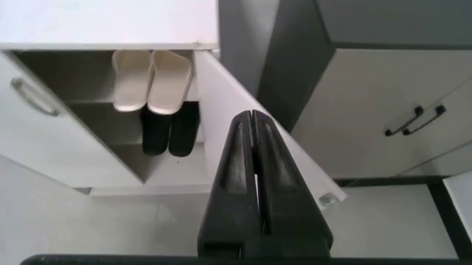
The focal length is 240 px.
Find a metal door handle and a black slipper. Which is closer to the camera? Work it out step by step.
Metal door handle: pixel (18, 85), depth ~ 39.2 cm
Black slipper: pixel (186, 118), depth ~ 78.9 cm
Comparison: 39.2 < 78.9
Answer: metal door handle
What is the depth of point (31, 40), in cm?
32.9
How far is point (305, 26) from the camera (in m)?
0.459
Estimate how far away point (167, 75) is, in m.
0.588
